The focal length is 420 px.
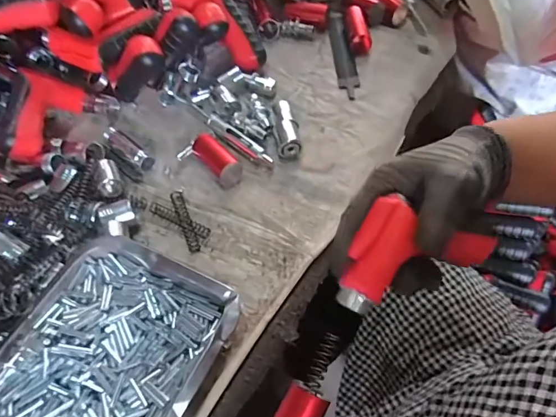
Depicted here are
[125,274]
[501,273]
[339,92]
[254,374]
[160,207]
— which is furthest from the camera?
[501,273]

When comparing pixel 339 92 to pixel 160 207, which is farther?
pixel 339 92

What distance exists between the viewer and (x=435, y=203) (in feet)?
0.893

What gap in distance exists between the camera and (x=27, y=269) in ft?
1.385

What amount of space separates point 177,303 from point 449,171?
260mm

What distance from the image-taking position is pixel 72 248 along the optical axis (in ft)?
1.438

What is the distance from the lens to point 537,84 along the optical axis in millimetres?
691

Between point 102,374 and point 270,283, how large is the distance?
0.539 feet

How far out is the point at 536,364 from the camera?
0.250 meters

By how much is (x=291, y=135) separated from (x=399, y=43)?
24.8 cm

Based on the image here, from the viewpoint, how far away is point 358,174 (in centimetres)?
47.9

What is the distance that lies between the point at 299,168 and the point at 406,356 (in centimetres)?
27.5

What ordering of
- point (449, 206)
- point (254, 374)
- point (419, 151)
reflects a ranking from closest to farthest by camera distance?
1. point (449, 206)
2. point (419, 151)
3. point (254, 374)

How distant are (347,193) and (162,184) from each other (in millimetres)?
209

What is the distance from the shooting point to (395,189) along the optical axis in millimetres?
294

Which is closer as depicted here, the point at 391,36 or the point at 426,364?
the point at 426,364

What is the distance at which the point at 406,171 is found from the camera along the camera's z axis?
294mm

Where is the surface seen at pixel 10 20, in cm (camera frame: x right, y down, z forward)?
(-29.0, -20.2, 50.4)

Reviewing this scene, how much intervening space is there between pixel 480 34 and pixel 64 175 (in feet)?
1.887

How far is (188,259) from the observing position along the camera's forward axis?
43.4cm

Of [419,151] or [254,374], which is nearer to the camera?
[419,151]

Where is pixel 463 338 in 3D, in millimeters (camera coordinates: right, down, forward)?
(227, 158, 492)

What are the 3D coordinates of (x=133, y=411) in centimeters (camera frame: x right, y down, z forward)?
(-11.8, 16.5, 33.7)
